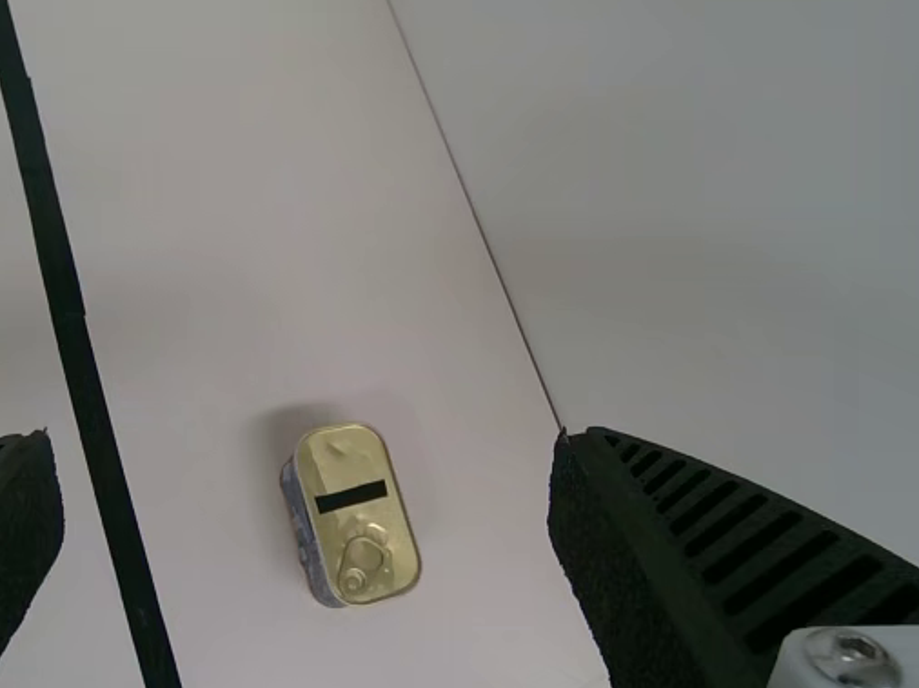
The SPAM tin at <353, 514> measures 0.06 m across.
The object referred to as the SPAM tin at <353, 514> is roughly 0.10 m long.
